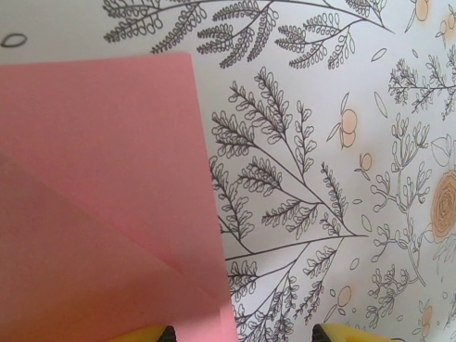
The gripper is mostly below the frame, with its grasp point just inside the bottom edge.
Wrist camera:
<question>Based on this wrist cam shot, is the pink paper at pixel (90,190) left of where the TCP is now?
(1) No
(2) Yes</question>
<answer>(2)</answer>
<question>Which way should the end effector shift to line up with the sheet at pixel (364,107), left or right?
(1) right
(2) left</question>
<answer>(1)</answer>
<question>State the up/down offset of the pink paper at pixel (90,190) from the gripper's pointing line in the gripper frame.
(1) up by 1.7 inches
(2) down by 1.7 inches</question>
<answer>(1)</answer>
<question>How far is the pink paper at pixel (90,190) from me, looking through this camera?
(1) 1.4 inches
(2) 2.9 inches</question>
<answer>(2)</answer>
<question>remaining end effector advance to the sheet at pixel (364,107)?
(1) 8.2 inches
(2) 4.7 inches
(3) 2.7 inches
(4) 14.4 inches</question>
<answer>(3)</answer>
